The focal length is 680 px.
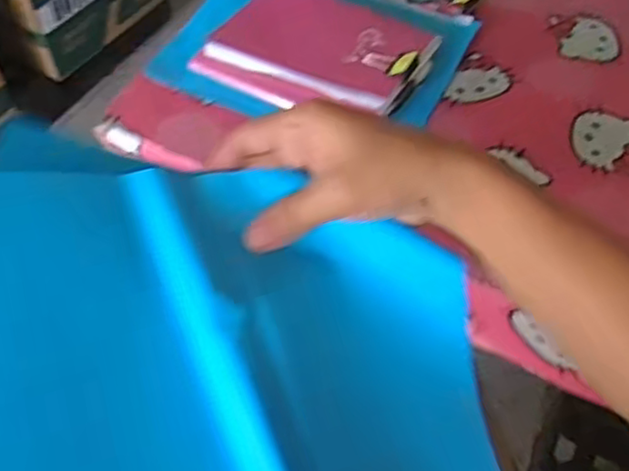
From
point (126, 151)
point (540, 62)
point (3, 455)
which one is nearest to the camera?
point (126, 151)

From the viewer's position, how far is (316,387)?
0.334 meters

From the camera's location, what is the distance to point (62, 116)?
5.923 feet

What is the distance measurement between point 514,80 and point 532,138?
82 mm

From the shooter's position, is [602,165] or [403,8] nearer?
[602,165]

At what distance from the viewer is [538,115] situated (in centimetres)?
71.7

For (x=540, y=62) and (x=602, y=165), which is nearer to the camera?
(x=602, y=165)

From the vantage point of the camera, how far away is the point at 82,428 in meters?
1.164

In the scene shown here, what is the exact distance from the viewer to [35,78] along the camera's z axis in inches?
68.10

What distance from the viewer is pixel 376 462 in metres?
0.341

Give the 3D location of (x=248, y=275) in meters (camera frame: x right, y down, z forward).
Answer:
(-0.033, 0.019, 0.333)

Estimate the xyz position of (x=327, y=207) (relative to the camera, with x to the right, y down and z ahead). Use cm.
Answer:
(0.5, -1.4, 33.4)

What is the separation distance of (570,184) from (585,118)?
0.096 metres

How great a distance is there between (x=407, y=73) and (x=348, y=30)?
9.4 cm

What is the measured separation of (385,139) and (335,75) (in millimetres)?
372

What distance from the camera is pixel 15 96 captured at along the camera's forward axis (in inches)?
68.45

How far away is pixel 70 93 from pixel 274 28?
126.8cm

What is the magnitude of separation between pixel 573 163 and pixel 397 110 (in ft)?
0.577

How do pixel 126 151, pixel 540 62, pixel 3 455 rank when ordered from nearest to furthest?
pixel 126 151, pixel 540 62, pixel 3 455

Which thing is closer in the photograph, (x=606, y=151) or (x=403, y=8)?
(x=606, y=151)

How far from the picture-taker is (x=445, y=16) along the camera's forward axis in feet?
2.554

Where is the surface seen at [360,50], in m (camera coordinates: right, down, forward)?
(0.046, -0.197, 0.709)

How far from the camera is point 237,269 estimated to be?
0.332 metres
